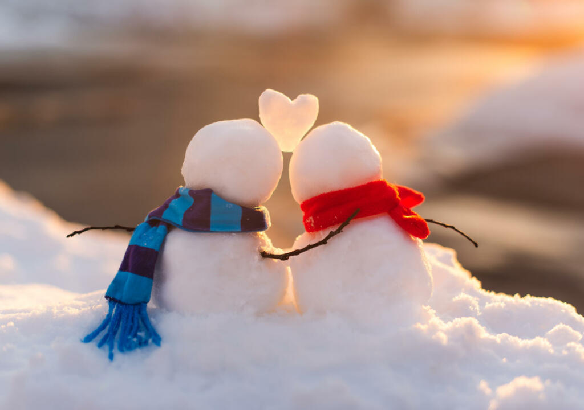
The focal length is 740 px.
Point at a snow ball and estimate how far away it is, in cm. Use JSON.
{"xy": [234, 161], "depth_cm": 51.5}
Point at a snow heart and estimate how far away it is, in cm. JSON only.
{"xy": [287, 117], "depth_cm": 53.5}
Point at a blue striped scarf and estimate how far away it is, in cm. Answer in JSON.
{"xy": [147, 253], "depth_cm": 50.7}
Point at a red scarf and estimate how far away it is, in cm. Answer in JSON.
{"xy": [368, 206], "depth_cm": 51.6}
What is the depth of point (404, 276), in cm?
51.5
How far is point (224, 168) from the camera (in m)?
0.517
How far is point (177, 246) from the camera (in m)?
0.509
